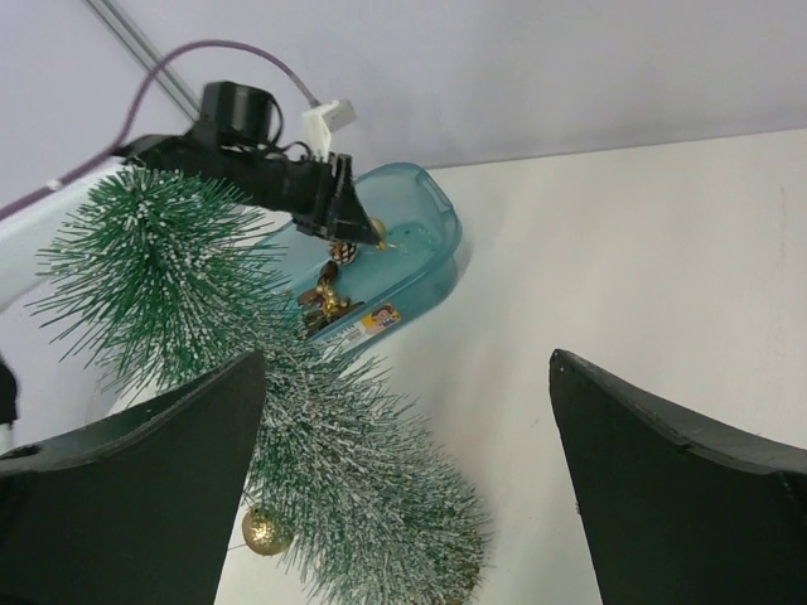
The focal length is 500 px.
Prompt: Does the end effector need a leftward or rightward shift to align with the glittery gold bauble near (265, 536)?
Response: Left.

Prompt: Along the line the hand is pointing, how far ahead of the fingertips does the glittery gold bauble near (265, 536) lie?
Response: About 0.9 cm.

